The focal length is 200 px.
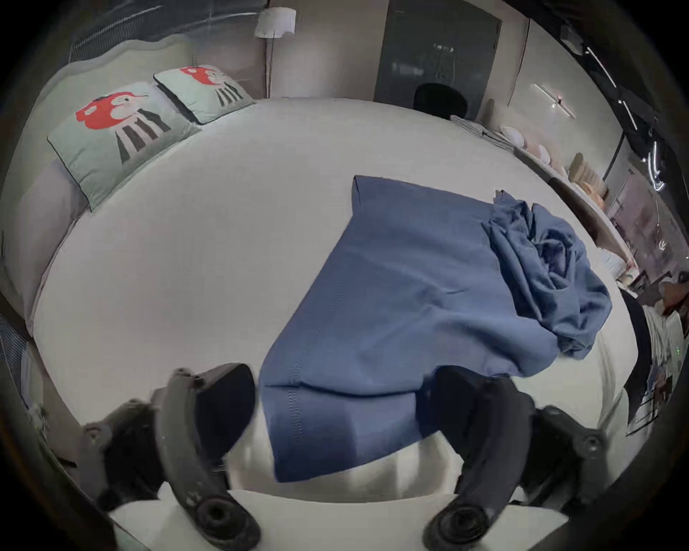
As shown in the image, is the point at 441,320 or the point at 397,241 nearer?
the point at 441,320

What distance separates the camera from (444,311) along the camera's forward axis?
0.131m

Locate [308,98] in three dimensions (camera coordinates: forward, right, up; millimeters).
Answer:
(824, -201, 959)

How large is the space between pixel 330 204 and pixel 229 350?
0.168 m

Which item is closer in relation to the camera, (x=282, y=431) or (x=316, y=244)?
(x=282, y=431)

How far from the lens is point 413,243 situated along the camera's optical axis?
168 mm

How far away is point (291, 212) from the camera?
7.77 inches

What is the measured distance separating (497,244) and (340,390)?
7.91 inches

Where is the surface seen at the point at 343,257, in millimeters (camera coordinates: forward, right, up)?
(157, -1, 14)

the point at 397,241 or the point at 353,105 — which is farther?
the point at 353,105

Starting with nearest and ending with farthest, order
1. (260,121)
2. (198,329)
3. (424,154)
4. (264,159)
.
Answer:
(198,329) < (264,159) < (424,154) < (260,121)

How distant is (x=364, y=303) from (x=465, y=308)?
0.077 meters

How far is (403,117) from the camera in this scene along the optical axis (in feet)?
2.082

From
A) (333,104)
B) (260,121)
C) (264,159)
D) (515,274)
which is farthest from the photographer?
(333,104)

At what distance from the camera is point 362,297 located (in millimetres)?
135

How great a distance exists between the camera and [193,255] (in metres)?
0.159

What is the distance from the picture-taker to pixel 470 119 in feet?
6.423

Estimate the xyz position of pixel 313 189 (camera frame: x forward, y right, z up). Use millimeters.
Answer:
(224, -37, 100)

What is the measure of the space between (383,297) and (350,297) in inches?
0.88

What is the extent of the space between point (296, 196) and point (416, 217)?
5.21 inches

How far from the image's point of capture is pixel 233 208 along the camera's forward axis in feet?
0.651

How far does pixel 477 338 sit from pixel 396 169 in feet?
0.847

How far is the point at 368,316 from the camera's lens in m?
0.127
